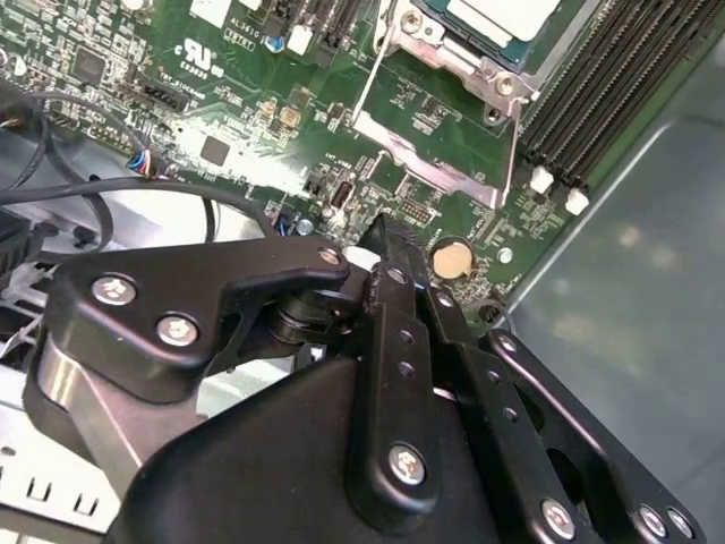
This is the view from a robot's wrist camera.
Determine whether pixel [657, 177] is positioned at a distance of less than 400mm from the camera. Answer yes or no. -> yes
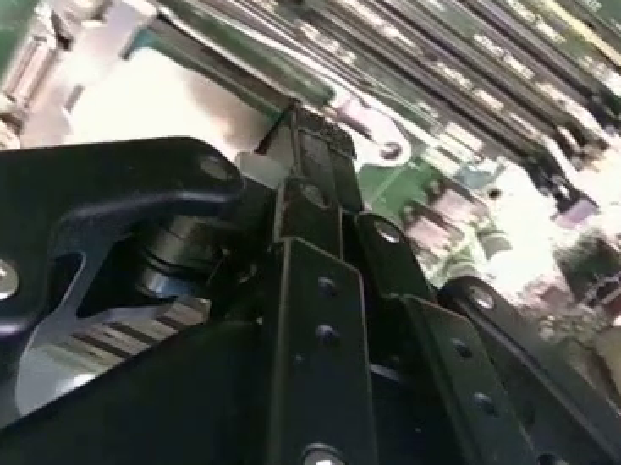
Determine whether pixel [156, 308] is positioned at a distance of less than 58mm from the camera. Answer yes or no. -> no
